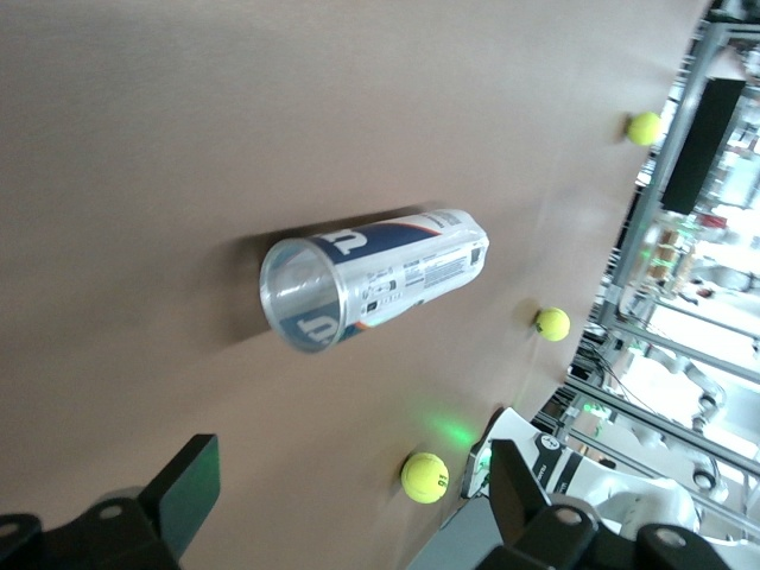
**The can at (369, 279): does the gripper go up or down in its camera picture to point straight at it?**
up

**how far till the fingertips are even with the can at (369, 279)**
approx. 13.8 centimeters

